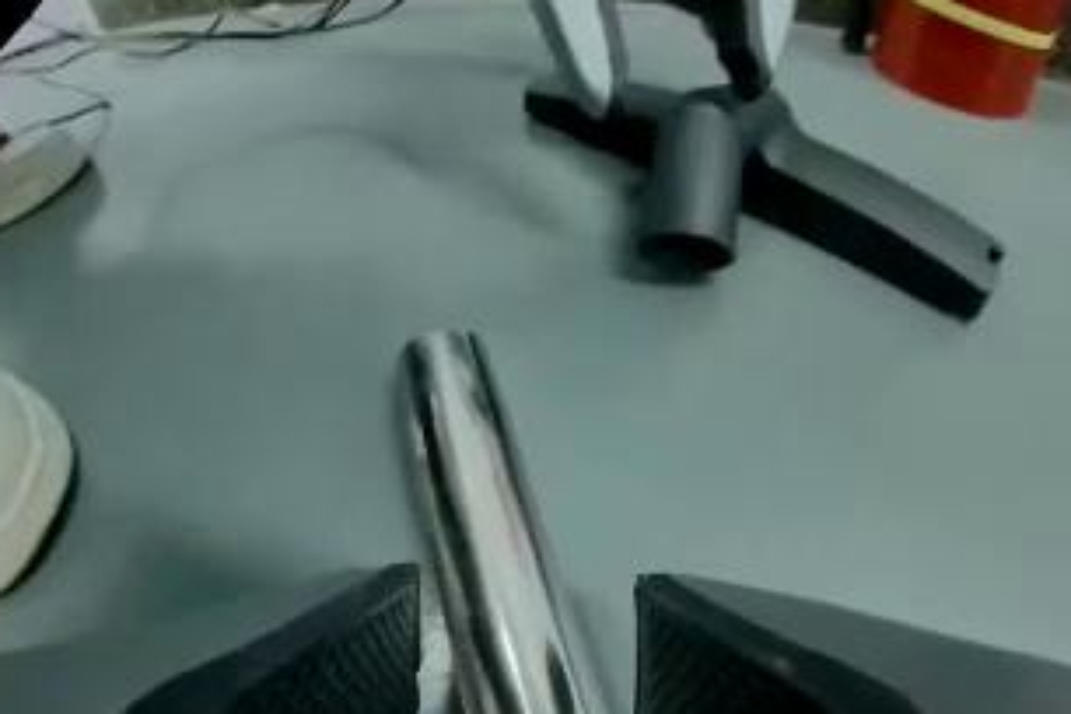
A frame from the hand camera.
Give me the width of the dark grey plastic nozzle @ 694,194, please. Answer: 3.8 centimeters
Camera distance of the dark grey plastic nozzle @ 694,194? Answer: 19.4 centimeters
